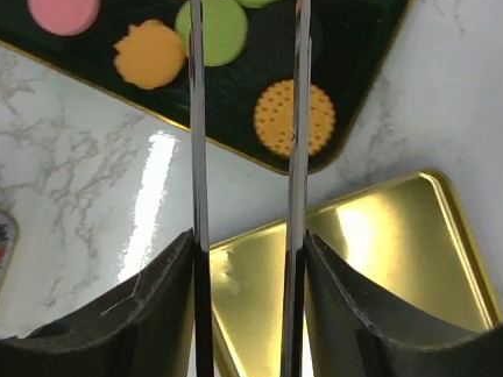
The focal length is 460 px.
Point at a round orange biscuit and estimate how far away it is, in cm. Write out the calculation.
Location: (148, 61)
Edge pixels: (130, 83), (167, 27)
Size in the image = sqrt((167 - 130)**2 + (83 - 27)**2) = 67 px
Physical size ~ 4.0 cm
Distance from the camera = focal length * physical size / size in the image = 460 * 4.0 / 67 = 27.5 cm
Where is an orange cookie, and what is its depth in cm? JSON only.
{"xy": [273, 113], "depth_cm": 27.3}
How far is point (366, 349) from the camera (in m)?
0.07
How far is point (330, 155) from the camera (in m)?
0.27
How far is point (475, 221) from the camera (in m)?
0.28
